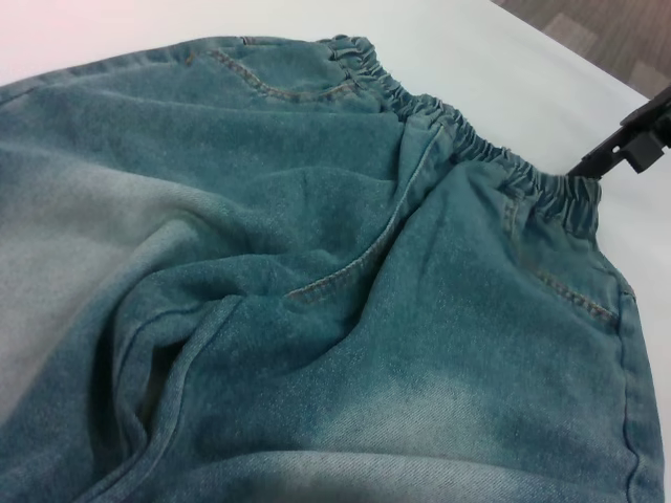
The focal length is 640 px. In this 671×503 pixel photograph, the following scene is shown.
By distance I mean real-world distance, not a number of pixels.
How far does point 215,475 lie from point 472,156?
0.281m

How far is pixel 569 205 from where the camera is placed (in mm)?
433

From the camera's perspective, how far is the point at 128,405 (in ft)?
0.698

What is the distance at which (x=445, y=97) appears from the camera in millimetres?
519

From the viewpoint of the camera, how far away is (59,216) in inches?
11.38

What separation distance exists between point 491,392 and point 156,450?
0.163 meters

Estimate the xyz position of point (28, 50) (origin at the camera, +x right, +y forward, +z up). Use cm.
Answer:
(-17.2, 37.0, 11.8)

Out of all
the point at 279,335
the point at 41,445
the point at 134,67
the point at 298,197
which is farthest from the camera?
the point at 134,67

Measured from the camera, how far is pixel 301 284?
0.302m

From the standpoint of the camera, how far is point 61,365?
0.225 m

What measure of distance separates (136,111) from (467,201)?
0.196 meters

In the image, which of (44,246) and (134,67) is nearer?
(44,246)

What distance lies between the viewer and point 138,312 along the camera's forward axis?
9.52 inches

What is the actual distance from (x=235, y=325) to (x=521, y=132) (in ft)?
1.161

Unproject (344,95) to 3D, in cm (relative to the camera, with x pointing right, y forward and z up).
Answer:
(1.0, 43.0, 10.7)

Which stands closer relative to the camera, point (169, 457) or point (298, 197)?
point (169, 457)

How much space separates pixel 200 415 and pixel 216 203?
0.351ft

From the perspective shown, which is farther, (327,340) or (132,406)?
(327,340)

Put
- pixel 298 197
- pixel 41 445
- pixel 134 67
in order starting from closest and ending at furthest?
pixel 41 445
pixel 298 197
pixel 134 67

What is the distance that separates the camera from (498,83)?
574mm

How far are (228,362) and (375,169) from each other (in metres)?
0.168

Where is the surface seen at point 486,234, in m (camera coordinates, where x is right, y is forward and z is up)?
(0.093, 0.375, 0.012)

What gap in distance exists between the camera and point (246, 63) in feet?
1.393
